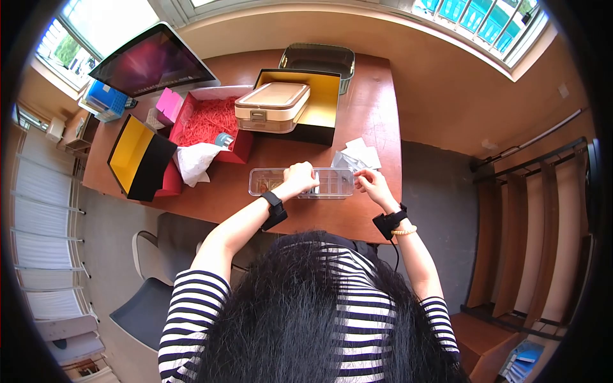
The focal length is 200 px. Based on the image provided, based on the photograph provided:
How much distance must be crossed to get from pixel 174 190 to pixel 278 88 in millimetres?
512

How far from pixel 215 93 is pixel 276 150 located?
32.3cm

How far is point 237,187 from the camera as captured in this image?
0.66 m

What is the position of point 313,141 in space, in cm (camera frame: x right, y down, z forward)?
(3.8, -15.6, 61.8)

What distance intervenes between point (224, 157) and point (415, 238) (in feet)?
1.83

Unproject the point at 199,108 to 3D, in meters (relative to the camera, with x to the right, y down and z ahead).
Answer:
(-0.399, -0.318, 0.640)

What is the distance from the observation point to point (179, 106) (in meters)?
0.56

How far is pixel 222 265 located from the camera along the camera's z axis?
277mm

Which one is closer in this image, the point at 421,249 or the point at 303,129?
the point at 421,249

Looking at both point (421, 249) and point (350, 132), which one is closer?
point (421, 249)

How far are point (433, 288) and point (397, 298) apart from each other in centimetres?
17.2

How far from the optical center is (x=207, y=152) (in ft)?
1.72

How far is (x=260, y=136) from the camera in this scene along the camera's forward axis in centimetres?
62.7

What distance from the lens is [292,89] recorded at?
60.5 cm

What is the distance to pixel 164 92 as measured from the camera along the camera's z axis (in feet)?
1.55

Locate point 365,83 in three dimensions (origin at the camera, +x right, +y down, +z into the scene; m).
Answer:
(0.254, -0.428, 0.677)

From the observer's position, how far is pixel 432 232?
1.27m

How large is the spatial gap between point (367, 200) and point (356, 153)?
15.2 centimetres

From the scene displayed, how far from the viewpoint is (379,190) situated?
0.45 metres

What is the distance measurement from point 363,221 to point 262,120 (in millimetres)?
412
